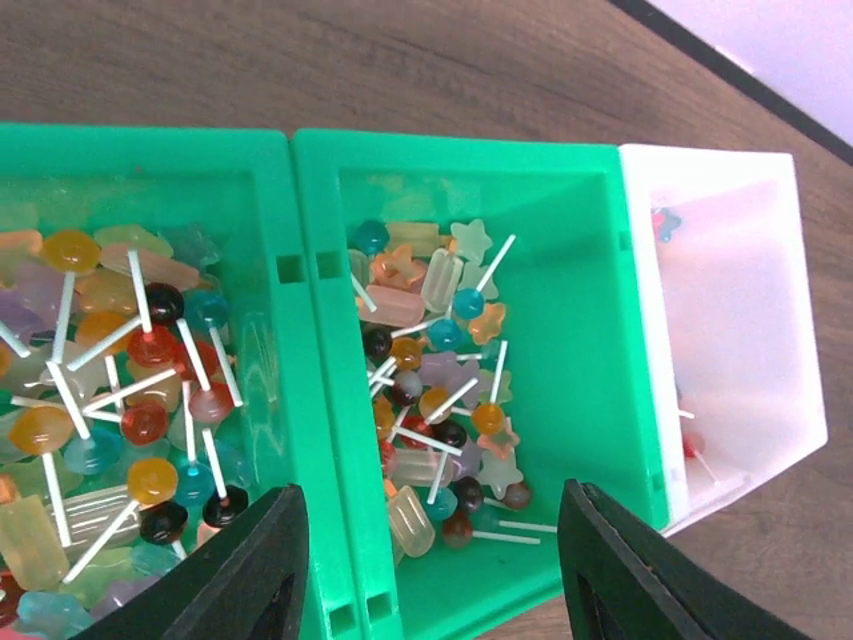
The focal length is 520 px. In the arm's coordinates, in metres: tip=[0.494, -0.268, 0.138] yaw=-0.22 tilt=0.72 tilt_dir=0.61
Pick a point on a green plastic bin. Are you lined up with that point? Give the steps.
Green plastic bin: pixel (280, 207)
Where the gripper would land, going straight down: (350, 473)
Gap right in the image ≈ -0.018 m
Gap up in the image ≈ 0.066 m
Image right, in the arm's axes = (cos(yaw), sin(yaw)) = (cos(-0.22), sin(-0.22)) = (0.976, -0.218)
Image up, in the arm's axes = (-sin(yaw), cos(yaw)) = (0.218, 0.976)
Move = gap right * image right + gap up * image up = -0.018 * (0.976, -0.218) + 0.066 * (0.218, 0.976) = (-0.003, 0.068) m
New position = tip + move = (0.494, -0.268) + (-0.003, 0.068) = (0.491, -0.200) m
Distance to move = sqrt((-0.003)^2 + 0.068^2) = 0.068 m
Lined up (within 0.02 m)? 0.068 >= 0.02, so no
